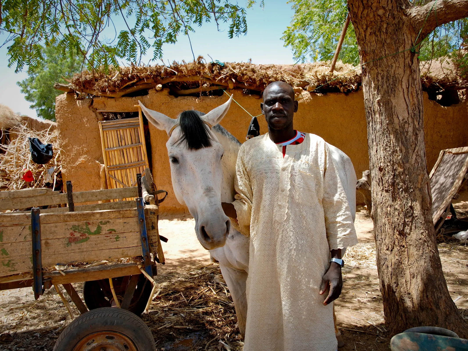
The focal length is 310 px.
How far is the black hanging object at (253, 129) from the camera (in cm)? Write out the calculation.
Edges: (254, 116), (247, 139)
True size ≈ 25.8 cm
Size in the image = sqrt((254 - 247)^2 + (139 - 116)^2) = 24 px
Depth = focal length * true size / size in the image = 310 * 25.8 / 24 = 333.2 cm
